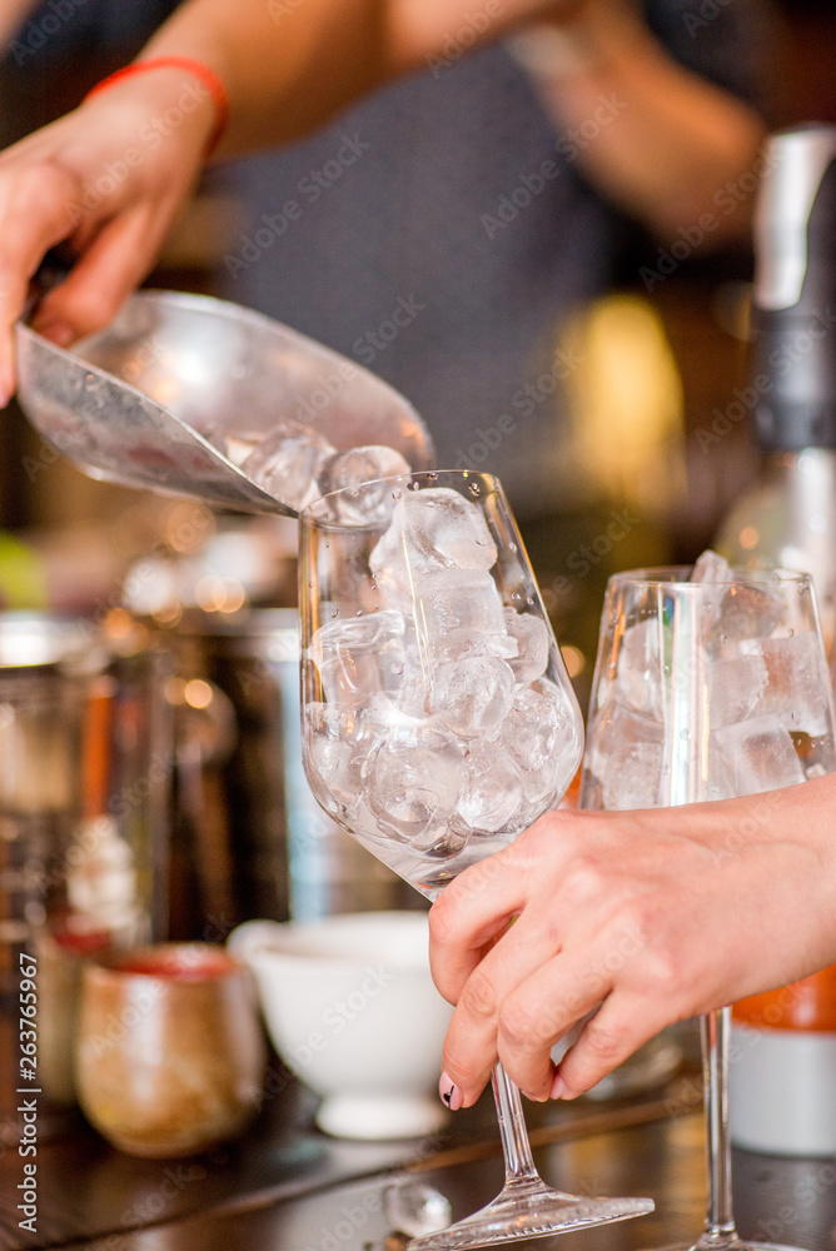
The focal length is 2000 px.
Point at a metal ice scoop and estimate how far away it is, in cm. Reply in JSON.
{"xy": [203, 397], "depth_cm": 74.1}
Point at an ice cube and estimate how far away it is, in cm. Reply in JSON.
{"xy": [429, 542], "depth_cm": 59.0}
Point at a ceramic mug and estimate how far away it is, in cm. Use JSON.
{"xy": [169, 1048], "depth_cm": 72.0}
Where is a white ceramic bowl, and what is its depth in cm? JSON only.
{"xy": [356, 1017], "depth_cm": 72.9}
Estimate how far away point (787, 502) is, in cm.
87.9
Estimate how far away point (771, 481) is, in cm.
89.0
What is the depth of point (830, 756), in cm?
62.4
